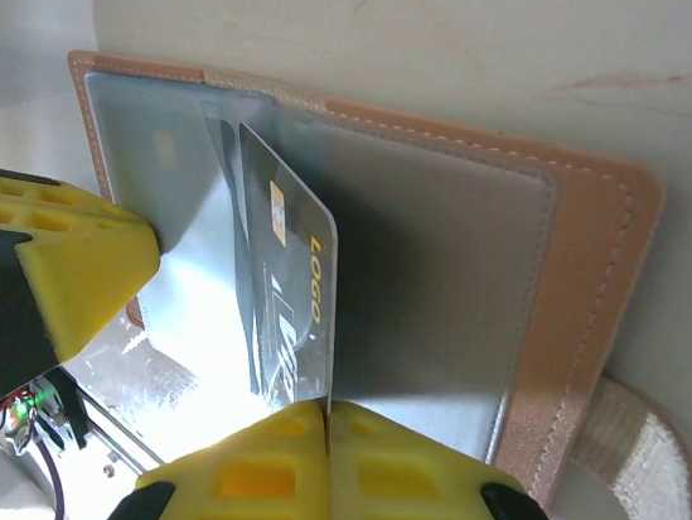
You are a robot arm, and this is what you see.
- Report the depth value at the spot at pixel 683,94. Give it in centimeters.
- 6.7 cm.
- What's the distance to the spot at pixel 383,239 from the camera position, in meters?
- 0.104 m.
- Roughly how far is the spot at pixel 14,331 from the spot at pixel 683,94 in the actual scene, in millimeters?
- 142 mm.
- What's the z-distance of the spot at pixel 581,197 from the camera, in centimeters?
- 7.7 cm.
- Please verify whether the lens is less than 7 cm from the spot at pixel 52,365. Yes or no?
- No.
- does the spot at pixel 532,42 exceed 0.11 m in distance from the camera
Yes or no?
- No.
